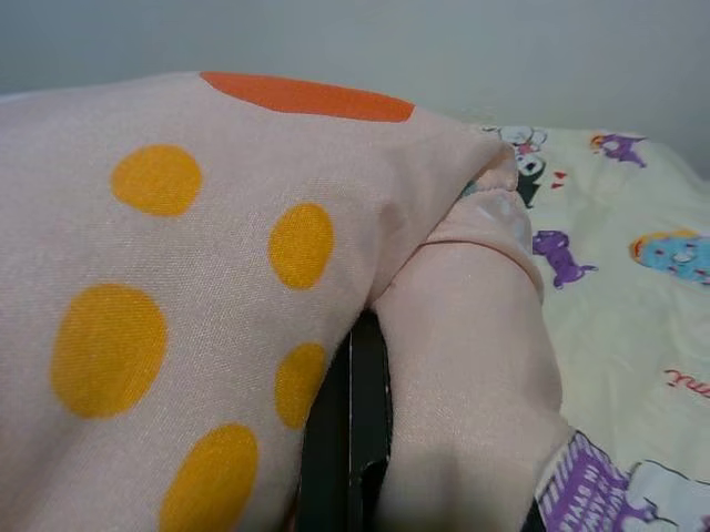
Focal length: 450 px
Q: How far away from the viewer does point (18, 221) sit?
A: 61 mm
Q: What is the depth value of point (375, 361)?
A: 77 mm
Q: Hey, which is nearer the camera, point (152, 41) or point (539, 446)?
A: point (539, 446)
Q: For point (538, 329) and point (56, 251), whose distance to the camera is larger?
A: point (538, 329)
